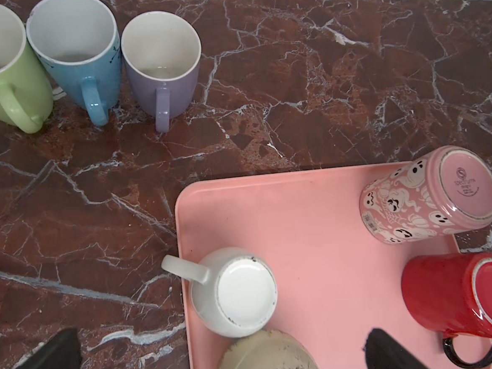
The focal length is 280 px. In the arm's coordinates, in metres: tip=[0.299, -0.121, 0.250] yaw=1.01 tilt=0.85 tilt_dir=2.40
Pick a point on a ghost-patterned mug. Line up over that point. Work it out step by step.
Ghost-patterned mug: pixel (439, 196)
Going straight down, the gripper lands at: (183, 314)
Offset right in the picture ≈ 0.243 m
Offset up in the picture ≈ 0.103 m
Picture right, in the arm's axes = (cos(yaw), sin(yaw)) = (cos(1.01), sin(1.01)) = (0.532, 0.847)
Picture up, in the arm's axes = (-sin(yaw), cos(yaw)) = (-0.847, 0.532)
Move = offset right · picture right + offset up · picture up = 0.243 · (0.532, 0.847) + 0.103 · (-0.847, 0.532) = (0.042, 0.261) m
Target = tip + move = (0.299, -0.121) + (0.042, 0.261) = (0.341, 0.140) m
Length of the move = √(0.042² + 0.261²) = 0.264 m
Lined up before the move (within 0.02 m)? 0.264 ≥ 0.02, so no
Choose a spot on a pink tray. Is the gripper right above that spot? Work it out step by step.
Pink tray: pixel (287, 215)
Going straight down, the gripper lands at: (183, 314)
Offset right in the picture ≈ 0.131 m
Offset up in the picture ≈ 0.109 m
Picture right, in the arm's axes = (cos(yaw), sin(yaw)) = (cos(1.01), sin(1.01)) = (0.532, 0.847)
Picture up, in the arm's axes = (-sin(yaw), cos(yaw)) = (-0.847, 0.532)
Move = offset right · picture right + offset up · picture up = 0.131 · (0.532, 0.847) + 0.109 · (-0.847, 0.532) = (-0.023, 0.169) m
Target = tip + move = (0.299, -0.121) + (-0.023, 0.169) = (0.276, 0.048) m
Length of the move = √((-0.023)² + 0.169²) = 0.171 m
Lined up (within 0.02 m)? 0.171 ≥ 0.02, so no
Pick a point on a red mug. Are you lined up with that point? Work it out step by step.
Red mug: pixel (464, 294)
Going straight down, the gripper lands at: (183, 314)
Offset right in the picture ≈ 0.287 m
Offset up in the picture ≈ 0.017 m
Picture right, in the arm's axes = (cos(yaw), sin(yaw)) = (cos(1.01), sin(1.01)) = (0.532, 0.847)
Picture up, in the arm's axes = (-sin(yaw), cos(yaw)) = (-0.847, 0.532)
Move = offset right · picture right + offset up · picture up = 0.287 · (0.532, 0.847) + 0.017 · (-0.847, 0.532) = (0.138, 0.252) m
Target = tip + move = (0.299, -0.121) + (0.138, 0.252) = (0.437, 0.131) m
Length of the move = √(0.138² + 0.252²) = 0.287 m
Lined up (within 0.02 m)? 0.287 ≥ 0.02, so no
